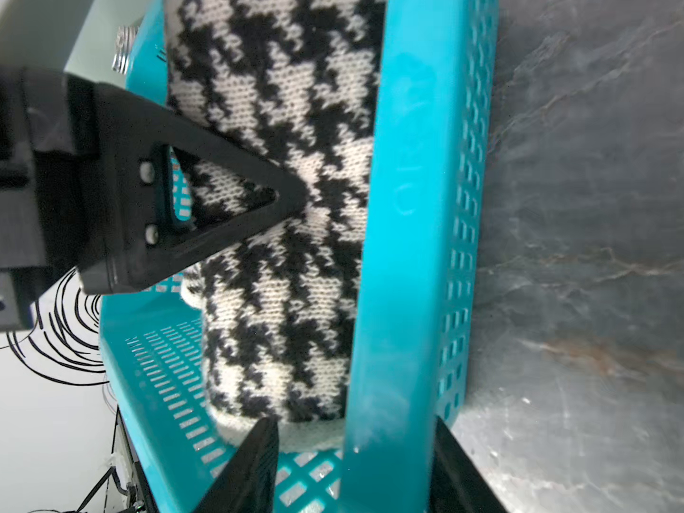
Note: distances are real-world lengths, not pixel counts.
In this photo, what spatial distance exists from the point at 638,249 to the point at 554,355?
0.046 m

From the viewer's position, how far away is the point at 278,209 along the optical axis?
0.424 ft

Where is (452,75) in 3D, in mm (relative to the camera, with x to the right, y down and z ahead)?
(24, -37, 69)

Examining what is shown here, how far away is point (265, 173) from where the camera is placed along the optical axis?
0.127m

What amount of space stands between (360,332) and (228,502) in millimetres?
41

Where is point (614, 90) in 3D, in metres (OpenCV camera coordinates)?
(0.102, -0.058, 0.116)

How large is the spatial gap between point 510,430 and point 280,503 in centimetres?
10.0

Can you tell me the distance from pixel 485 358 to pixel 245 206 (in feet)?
0.405

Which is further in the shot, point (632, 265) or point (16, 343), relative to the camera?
point (16, 343)

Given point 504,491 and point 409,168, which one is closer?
point 409,168

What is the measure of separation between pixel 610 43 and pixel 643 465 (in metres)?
0.141

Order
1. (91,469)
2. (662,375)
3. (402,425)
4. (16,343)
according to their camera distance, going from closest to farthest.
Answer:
(402,425) < (662,375) < (16,343) < (91,469)

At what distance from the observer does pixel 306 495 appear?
0.443 ft

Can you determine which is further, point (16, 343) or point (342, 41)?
point (16, 343)

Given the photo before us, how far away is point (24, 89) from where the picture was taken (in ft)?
0.279

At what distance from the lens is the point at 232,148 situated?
0.123m

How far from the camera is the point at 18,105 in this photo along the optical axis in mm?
85

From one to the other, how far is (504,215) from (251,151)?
0.113 metres

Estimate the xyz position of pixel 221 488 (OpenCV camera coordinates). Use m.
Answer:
(-0.025, 0.045, 0.068)

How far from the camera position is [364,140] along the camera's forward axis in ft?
0.415

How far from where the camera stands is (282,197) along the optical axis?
0.424ft

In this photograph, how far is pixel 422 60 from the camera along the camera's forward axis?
72 millimetres

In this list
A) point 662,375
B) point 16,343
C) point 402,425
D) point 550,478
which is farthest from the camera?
point 16,343
